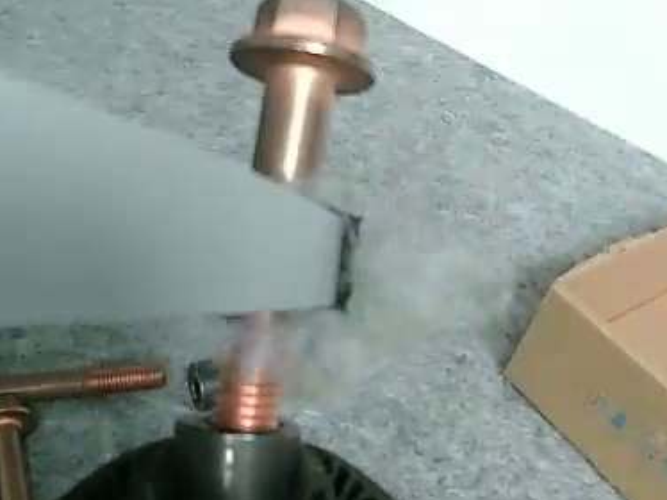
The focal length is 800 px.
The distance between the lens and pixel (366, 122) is 442 mm.
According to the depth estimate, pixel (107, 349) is 287 mm from the camera.
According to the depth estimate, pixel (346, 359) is 308 mm from the camera.
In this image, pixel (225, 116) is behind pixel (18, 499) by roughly 189 mm.
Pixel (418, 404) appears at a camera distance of 299 mm.
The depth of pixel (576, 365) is 287 mm.
